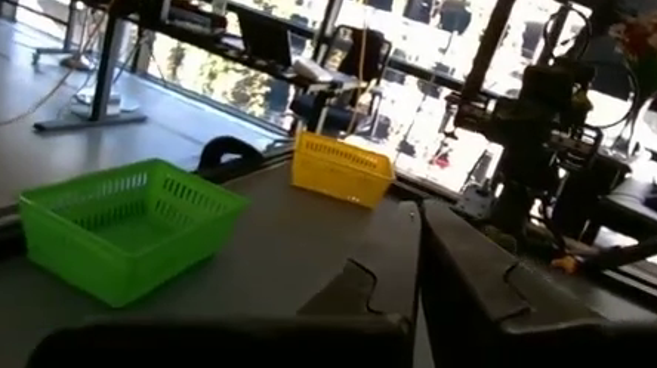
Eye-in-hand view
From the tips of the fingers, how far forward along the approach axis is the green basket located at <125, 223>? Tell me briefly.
11.8 inches more.

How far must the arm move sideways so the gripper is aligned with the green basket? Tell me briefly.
Around 9.6 inches to the left.

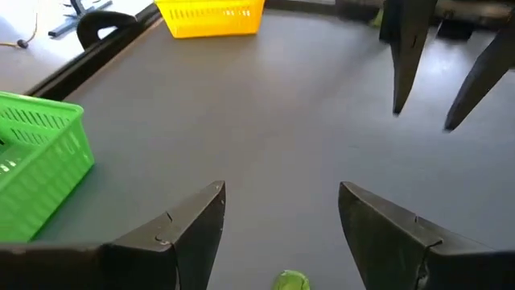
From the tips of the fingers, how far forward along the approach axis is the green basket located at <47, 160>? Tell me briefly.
2.6 inches more.

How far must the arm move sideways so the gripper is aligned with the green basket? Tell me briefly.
Around 6.2 inches to the left.

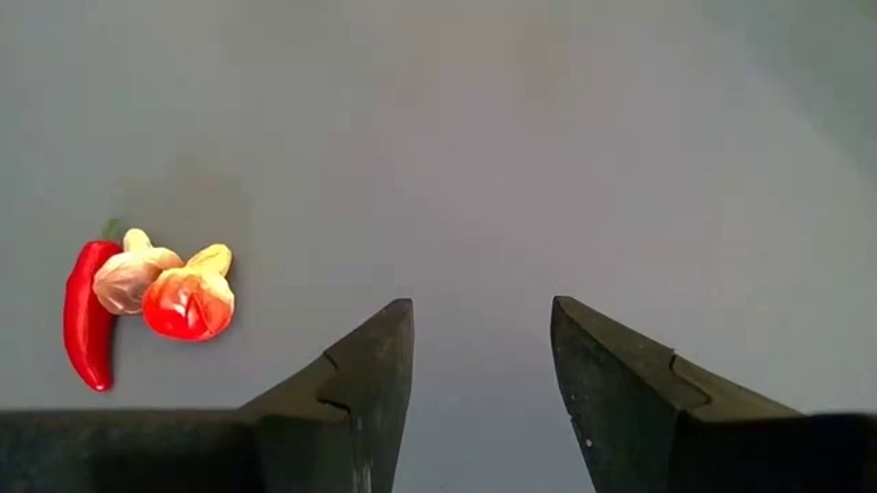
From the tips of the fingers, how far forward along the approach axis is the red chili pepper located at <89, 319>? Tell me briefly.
1.5 inches more.

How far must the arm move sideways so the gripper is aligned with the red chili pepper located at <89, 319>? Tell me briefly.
Around 5.2 inches to the left.

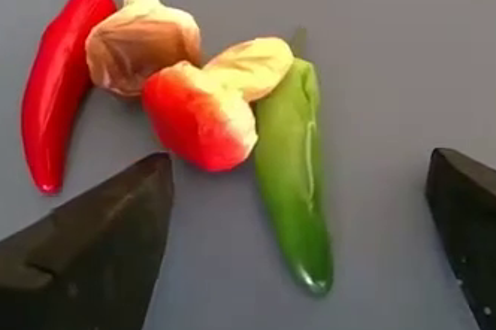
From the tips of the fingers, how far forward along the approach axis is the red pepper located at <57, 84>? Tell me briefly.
0.5 inches more.

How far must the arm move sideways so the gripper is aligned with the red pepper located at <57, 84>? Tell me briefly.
Around 2.3 inches to the left.

